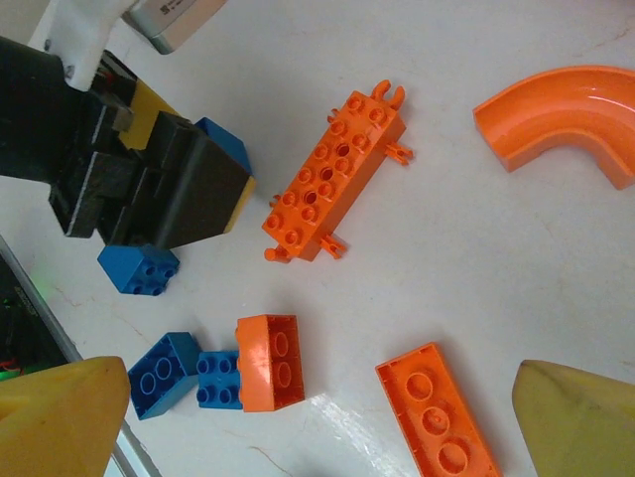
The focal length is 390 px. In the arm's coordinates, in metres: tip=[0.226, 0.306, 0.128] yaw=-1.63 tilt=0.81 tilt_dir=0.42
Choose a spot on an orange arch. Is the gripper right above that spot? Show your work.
Orange arch: pixel (566, 114)
Spot straight below the gripper: (414, 355)
Gap right in the image: about 0.075 m
Gap up in the image: about 0.107 m
Image right, in the arm's axes = (cos(yaw), sin(yaw)) = (cos(-1.63), sin(-1.63)) = (-0.059, -0.998)
Image up, in the arm's axes = (-sin(yaw), cos(yaw)) = (0.998, -0.059)
Move = gap right * image right + gap up * image up = 0.075 * (-0.059, -0.998) + 0.107 * (0.998, -0.059) = (0.102, -0.081) m
New position = tip + move = (0.226, 0.306) + (0.102, -0.081) = (0.328, 0.225) m
Length of the move = sqrt(0.102^2 + (-0.081)^2) = 0.130 m
Lined up (within 0.02 m)? 0.130 >= 0.02, so no
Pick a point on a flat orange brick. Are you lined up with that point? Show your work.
Flat orange brick: pixel (437, 407)
Spot straight below the gripper: (414, 355)
Gap right in the image: about 0.009 m
Gap up in the image: about -0.022 m
Image right, in the arm's axes = (cos(yaw), sin(yaw)) = (cos(-1.63), sin(-1.63)) = (-0.059, -0.998)
Image up, in the arm's axes = (-sin(yaw), cos(yaw)) = (0.998, -0.059)
Move = gap right * image right + gap up * image up = 0.009 * (-0.059, -0.998) + (-0.022) * (0.998, -0.059) = (-0.022, -0.008) m
New position = tip + move = (0.226, 0.306) + (-0.022, -0.008) = (0.204, 0.298) m
Length of the move = sqrt((-0.022)^2 + (-0.008)^2) = 0.023 m
Lined up (within 0.02 m)? 0.023 >= 0.02, so no
